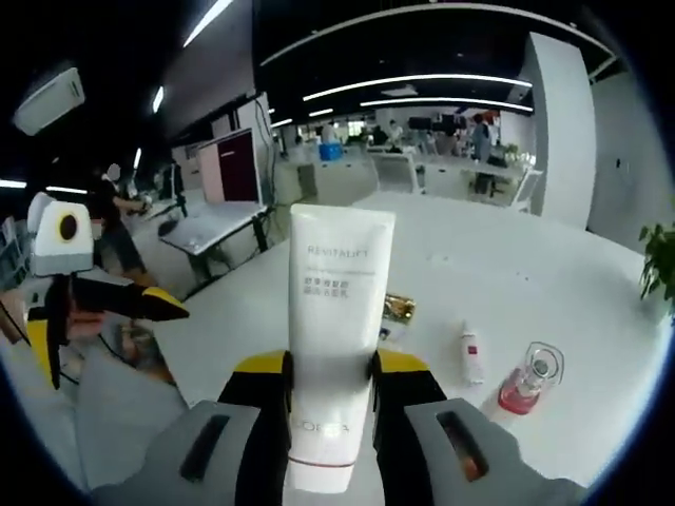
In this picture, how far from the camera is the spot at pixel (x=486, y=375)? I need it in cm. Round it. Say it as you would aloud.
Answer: Twenty-three centimetres
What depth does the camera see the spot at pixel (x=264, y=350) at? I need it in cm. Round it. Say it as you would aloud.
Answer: Thirty-four centimetres
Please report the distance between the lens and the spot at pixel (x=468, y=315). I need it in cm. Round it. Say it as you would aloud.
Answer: Thirty-four centimetres
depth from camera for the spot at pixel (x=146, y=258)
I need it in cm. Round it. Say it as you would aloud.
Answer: One hundred thirty-six centimetres
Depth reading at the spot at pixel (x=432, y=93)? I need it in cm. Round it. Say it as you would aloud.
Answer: Three hundred ninety-seven centimetres
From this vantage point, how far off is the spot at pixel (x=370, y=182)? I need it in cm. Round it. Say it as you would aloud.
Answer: Two hundred fifty-two centimetres
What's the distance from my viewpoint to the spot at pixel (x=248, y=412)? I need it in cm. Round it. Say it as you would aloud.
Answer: Five centimetres
